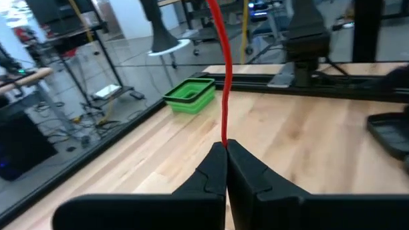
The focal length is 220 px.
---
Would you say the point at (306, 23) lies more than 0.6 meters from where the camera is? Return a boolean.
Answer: false
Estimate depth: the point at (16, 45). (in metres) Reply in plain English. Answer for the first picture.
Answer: 3.48 meters.
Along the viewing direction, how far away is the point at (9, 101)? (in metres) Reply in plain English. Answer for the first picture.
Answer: Roughly 2.11 meters.
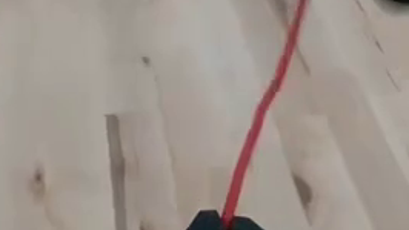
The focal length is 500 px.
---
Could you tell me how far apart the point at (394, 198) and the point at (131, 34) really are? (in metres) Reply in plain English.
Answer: Estimated: 0.26 meters.
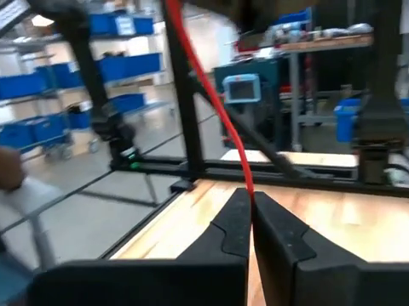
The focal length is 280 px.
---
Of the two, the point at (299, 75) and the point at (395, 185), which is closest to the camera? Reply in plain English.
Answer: The point at (395, 185), by the look of it.
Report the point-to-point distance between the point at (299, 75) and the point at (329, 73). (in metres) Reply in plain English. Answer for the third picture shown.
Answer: 1.05 meters or so.
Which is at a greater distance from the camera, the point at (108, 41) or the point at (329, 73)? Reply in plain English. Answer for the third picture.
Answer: The point at (108, 41) lies farther out.
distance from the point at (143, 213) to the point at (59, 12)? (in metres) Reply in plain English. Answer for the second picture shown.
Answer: That's roughly 0.22 meters.
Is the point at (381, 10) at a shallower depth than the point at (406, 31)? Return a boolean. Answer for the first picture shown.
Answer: true
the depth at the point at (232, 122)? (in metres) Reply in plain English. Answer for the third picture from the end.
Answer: It's about 0.50 meters away.
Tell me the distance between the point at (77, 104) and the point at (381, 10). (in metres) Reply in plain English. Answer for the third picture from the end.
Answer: 3.50 meters
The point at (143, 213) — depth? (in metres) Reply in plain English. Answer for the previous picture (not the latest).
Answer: The depth is 0.33 meters.
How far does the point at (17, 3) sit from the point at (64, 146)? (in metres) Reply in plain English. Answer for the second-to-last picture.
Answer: I'd say 0.17 meters.
